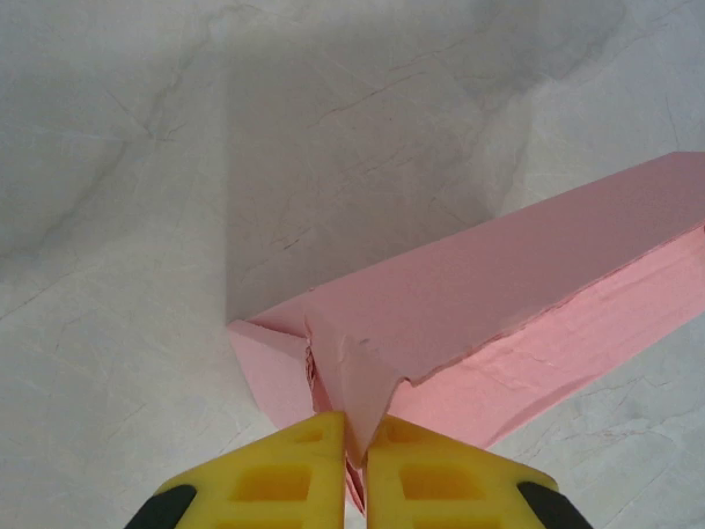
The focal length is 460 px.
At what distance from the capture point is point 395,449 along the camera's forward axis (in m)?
0.073

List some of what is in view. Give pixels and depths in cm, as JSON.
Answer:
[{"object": "box", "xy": [507, 299], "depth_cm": 10.3}]

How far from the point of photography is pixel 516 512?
0.185 ft

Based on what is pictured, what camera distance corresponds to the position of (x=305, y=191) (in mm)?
206

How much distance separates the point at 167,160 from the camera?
0.181 metres

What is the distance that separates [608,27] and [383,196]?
0.212 m

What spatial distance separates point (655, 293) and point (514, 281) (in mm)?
73

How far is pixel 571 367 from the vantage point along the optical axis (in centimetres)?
13.3

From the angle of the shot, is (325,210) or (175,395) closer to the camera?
(175,395)

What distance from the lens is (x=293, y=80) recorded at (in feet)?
0.671

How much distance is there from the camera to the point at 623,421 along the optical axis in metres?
0.295

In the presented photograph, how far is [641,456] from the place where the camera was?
30.3 cm

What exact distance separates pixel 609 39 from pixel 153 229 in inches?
12.10

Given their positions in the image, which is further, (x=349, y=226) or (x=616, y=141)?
(x=616, y=141)

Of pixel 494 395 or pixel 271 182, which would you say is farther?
pixel 271 182

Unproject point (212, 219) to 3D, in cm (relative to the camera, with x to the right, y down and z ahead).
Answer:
(-5.8, -1.9, 18.8)

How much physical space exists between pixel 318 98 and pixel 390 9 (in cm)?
6.5

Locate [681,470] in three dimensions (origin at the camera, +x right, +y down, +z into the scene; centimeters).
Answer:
(23.4, 14.6, 32.1)
